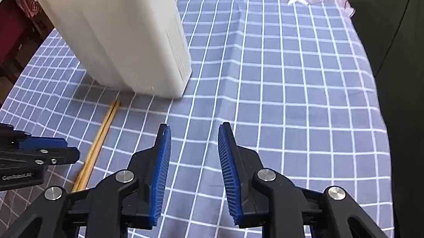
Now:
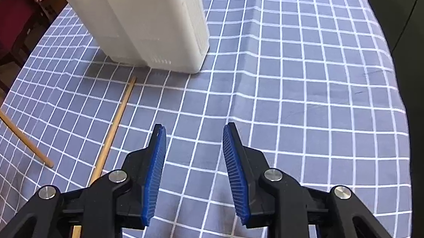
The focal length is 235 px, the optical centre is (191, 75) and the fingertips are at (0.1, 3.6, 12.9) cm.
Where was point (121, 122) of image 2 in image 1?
[106, 144]
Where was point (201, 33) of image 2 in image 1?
[182, 60]
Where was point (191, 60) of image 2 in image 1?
[173, 86]
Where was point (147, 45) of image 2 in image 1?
[130, 72]
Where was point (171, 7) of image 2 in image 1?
[152, 38]
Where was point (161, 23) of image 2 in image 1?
[142, 51]
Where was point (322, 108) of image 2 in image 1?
[301, 131]
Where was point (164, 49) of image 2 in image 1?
[147, 76]
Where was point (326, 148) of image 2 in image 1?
[304, 170]
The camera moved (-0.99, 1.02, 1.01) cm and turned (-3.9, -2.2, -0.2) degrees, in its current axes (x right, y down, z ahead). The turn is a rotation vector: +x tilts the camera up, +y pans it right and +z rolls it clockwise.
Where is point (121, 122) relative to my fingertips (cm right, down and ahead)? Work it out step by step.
Match in image 1: (106, 144)
Lens distortion: too large to triangulate
Depth ≈ 25.2 cm
Right of the camera ≈ -7.8 cm
Down from the camera ≈ 5.3 cm
From the fingertips = (right, down, depth) - fingertips = (-7.8, 5.3, 25.2) - (0.1, 3.6, 12.9) = (-7.9, 1.7, 12.3) cm
Between the fingers? no
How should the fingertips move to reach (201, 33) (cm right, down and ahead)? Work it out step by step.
Match in image 1: (182, 60)
Lens distortion: small
Corrected for the turn = (182, 60) rotated by (3.9, 2.2, 0.2) degrees = (191, 44)
Shift in y = 44 - 33 = 11 px
Pixels from centre = 44 - 75 = -31 px
Depth = (focal length * move down - pixels from centre * move ahead) / shift = (235 * 1.02 - (-31) * 1.01) / 11 = (239.7 - (-31.31)) / 11 = 271.01 / 11 = 24.6 cm
Right of the camera = (x - centre x) * depth / focal length = (201 - 191) * 24.6 / 235 = 1.0 cm
Down from the camera = (y - centre y) * depth / focal length = (33 - 75) * 24.6 / 235 = -4.4 cm
From the fingertips = (right, down, depth) - fingertips = (1.0, -4.4, 24.6) - (0.1, 3.6, 12.9) = (0.9, -8.0, 11.7) cm
Between the fingers? no
